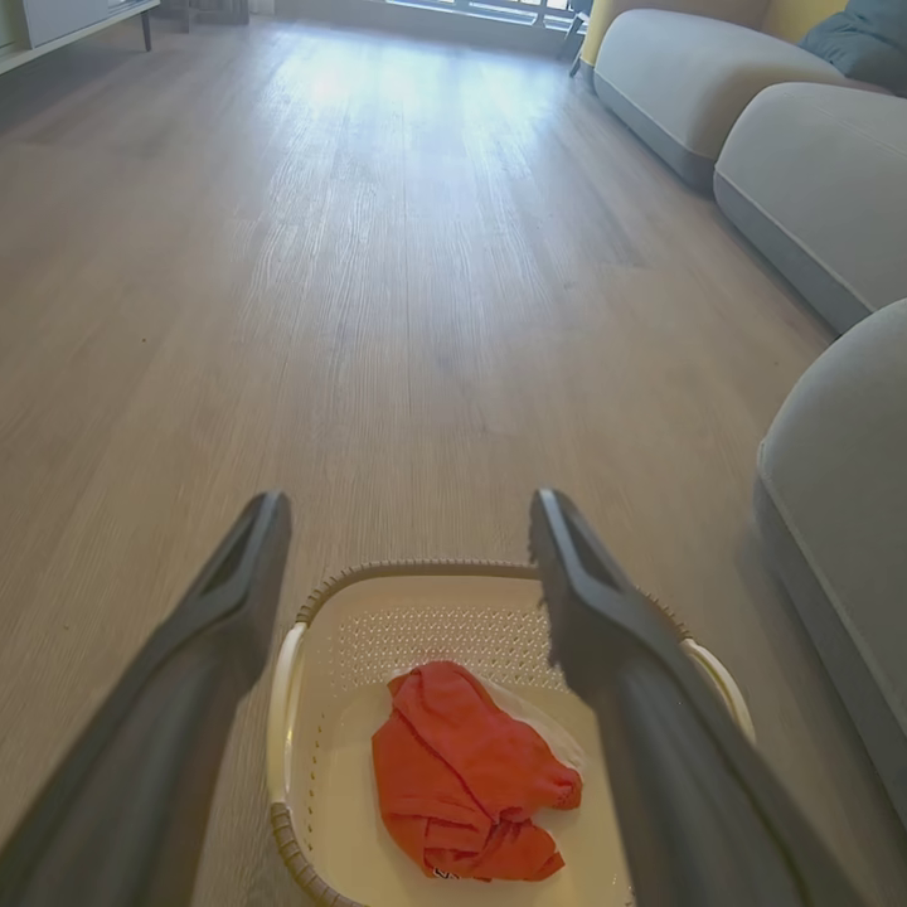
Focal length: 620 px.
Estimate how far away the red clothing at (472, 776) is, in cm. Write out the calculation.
Real size ≈ 13.2 cm
Endpoints: (403, 849), (525, 723)
Size in the image = sqrt((525 - 403)^2 + (849 - 723)^2) = 175 px
Distance from the camera = focal length * real size / size in the image = 620 * 13.2 / 175 = 46.8 cm
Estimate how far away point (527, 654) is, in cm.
53.9
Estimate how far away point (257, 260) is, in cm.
111.6
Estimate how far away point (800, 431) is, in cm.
62.1
